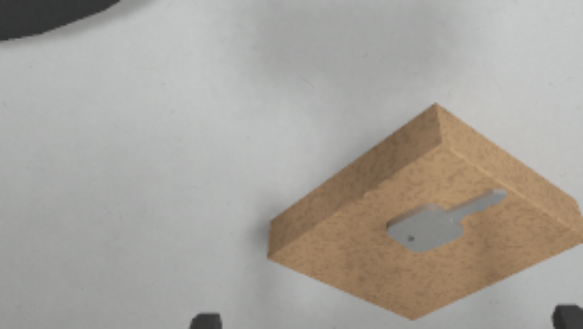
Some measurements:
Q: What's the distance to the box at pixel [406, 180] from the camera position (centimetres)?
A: 22.4 cm
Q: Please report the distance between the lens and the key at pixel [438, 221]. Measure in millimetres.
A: 238 mm
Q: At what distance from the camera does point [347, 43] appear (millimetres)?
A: 201 mm
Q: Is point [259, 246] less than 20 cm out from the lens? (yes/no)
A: No
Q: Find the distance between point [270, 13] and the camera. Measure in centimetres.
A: 19.3 cm
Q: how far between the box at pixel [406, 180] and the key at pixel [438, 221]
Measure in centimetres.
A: 2.7 cm
